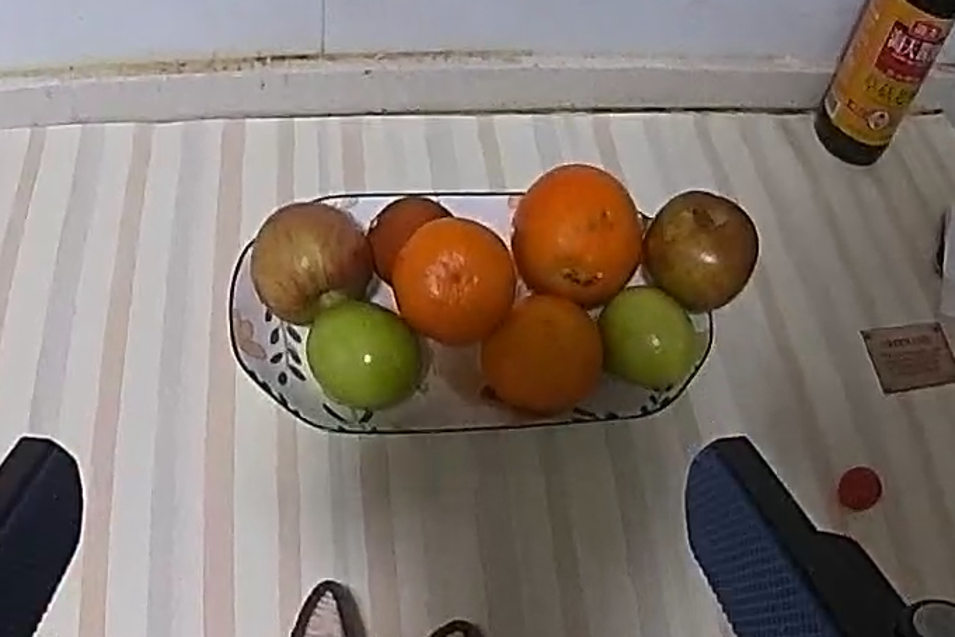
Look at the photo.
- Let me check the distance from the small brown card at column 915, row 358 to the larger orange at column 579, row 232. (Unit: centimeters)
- 26.8 centimeters
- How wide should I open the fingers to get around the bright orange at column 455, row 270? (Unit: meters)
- 0.063 meters
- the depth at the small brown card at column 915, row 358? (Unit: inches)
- 19.2 inches
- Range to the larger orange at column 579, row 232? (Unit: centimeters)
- 44.9 centimeters
